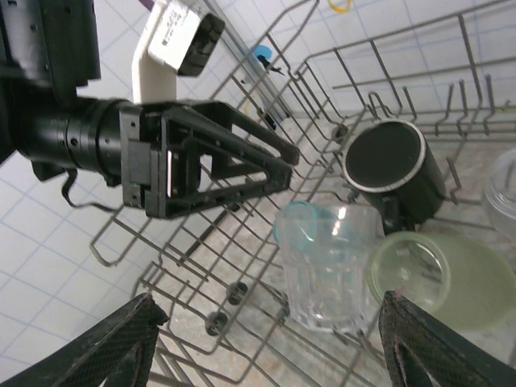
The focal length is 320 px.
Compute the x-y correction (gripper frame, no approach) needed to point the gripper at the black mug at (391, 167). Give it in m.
Right 0.117 metres / down 0.034 metres

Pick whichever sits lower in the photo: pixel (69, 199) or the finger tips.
The finger tips

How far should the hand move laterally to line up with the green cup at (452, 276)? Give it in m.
Right 0.118 metres

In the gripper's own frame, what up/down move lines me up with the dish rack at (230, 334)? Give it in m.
Down 0.306 metres

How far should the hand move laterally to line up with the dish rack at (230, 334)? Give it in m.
Left 0.050 metres

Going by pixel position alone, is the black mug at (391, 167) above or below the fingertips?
Above

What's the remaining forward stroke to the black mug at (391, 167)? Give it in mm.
207 millimetres

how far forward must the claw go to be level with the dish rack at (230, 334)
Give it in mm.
247 millimetres

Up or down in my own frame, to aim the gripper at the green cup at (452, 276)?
Down

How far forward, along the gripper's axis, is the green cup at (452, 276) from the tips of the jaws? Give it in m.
0.086 metres

